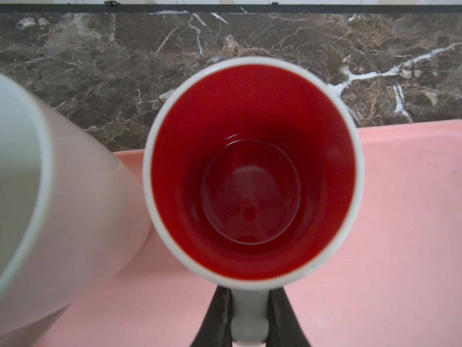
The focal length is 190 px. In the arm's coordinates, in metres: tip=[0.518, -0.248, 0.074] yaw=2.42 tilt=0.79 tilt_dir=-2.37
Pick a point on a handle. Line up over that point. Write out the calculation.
Handle: at (249, 321)
Where the gripper would land: (246, 286)
Gap right in the image ≈ -0.001 m
Gap up in the image ≈ -0.008 m
Image right, in the arm's axes = (cos(yaw), sin(yaw)) = (cos(2.42), sin(2.42)) = (-0.751, 0.661)
Image up, in the arm's axes = (-sin(yaw), cos(yaw)) = (-0.661, -0.751)
Move = gap right · image right + gap up · image up = -0.001 · (-0.751, 0.661) + (-0.008) · (-0.661, -0.751) = (0.006, 0.005) m
Target = tip + move = (0.518, -0.248) + (0.006, 0.005) = (0.524, -0.243) m
Distance to move = √(0.006² + 0.005²) = 0.008 m
Lined up to begin with (within 0.02 m)? 0.008 < 0.02, so yes
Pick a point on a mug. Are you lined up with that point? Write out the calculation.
Mug: at (63, 222)
Where the gripper would land: (246, 286)
Gap right in the image ≈ -0.057 m
Gap up in the image ≈ 0.025 m
Image right, in the arm's axes = (cos(yaw), sin(yaw)) = (cos(2.42), sin(2.42)) = (-0.751, 0.661)
Image up, in the arm's axes = (-sin(yaw), cos(yaw)) = (-0.661, -0.751)
Move = gap right · image right + gap up · image up = -0.057 · (-0.751, 0.661) + 0.025 · (-0.661, -0.751) = (0.026, -0.056) m
Target = tip + move = (0.518, -0.248) + (0.026, -0.056) = (0.544, -0.304) m
Distance to move = √(0.026² + (-0.056)²) = 0.062 m
Lined up (within 0.02 m)? 0.062 ≥ 0.02, so no
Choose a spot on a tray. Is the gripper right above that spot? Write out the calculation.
Tray: at (423, 280)
Where the gripper would land: (246, 286)
Gap right in the image ≈ 0.141 m
Gap up in the image ≈ -0.008 m, ignoring height (the point only appears above the landing spot because of the viewpoint)
Image right, in the arm's axes = (cos(yaw), sin(yaw)) = (cos(2.42), sin(2.42)) = (-0.751, 0.661)
Image up, in the arm's axes = (-sin(yaw), cos(yaw)) = (-0.661, -0.751)
Move = gap right · image right + gap up · image up = 0.141 · (-0.751, 0.661) + (-0.008) · (-0.661, -0.751) = (-0.101, 0.099) m
Target = tip + move = (0.518, -0.248) + (-0.101, 0.099) = (0.417, -0.149) m
Distance to move = √((-0.101)² + 0.099²) = 0.141 m
Lined up (within 0.02 m)? 0.141 ≥ 0.02, so no
